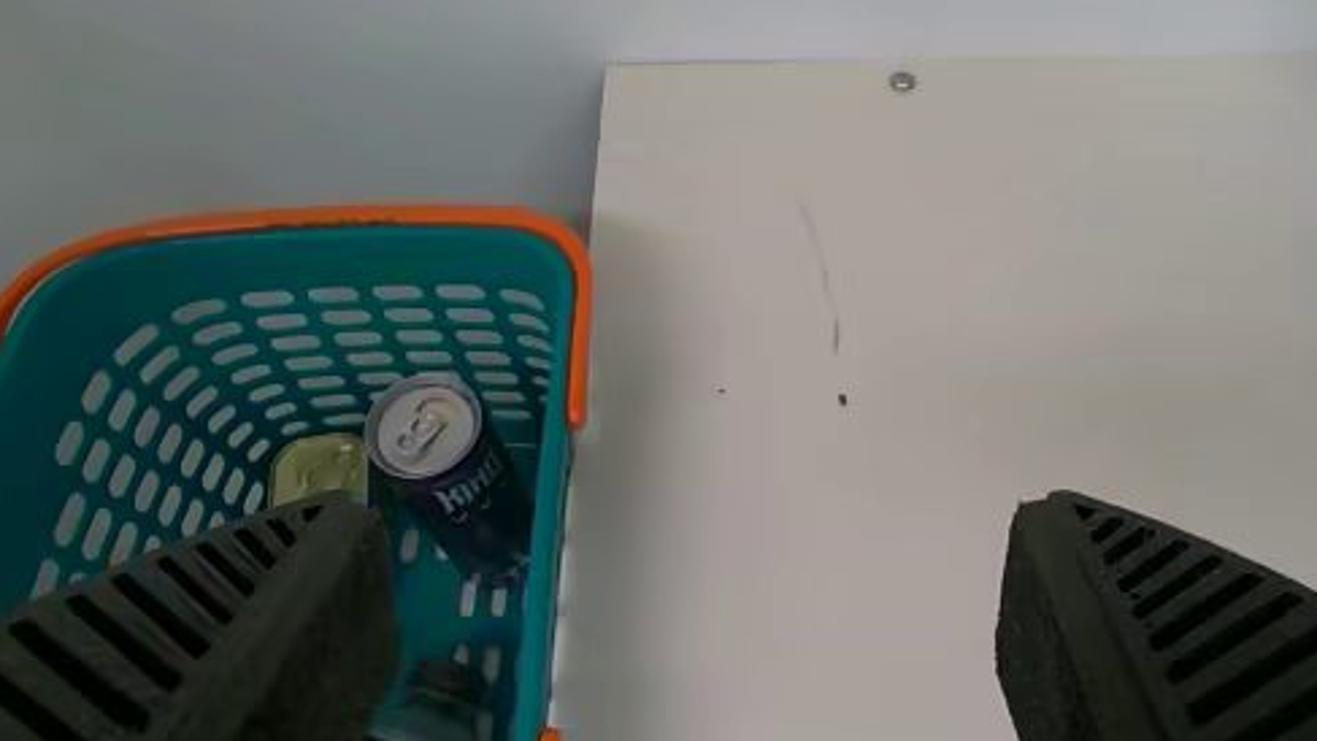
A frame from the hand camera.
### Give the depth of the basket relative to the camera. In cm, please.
53.2

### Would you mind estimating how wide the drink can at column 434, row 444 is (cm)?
5.1

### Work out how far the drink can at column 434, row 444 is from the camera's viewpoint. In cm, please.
48.5

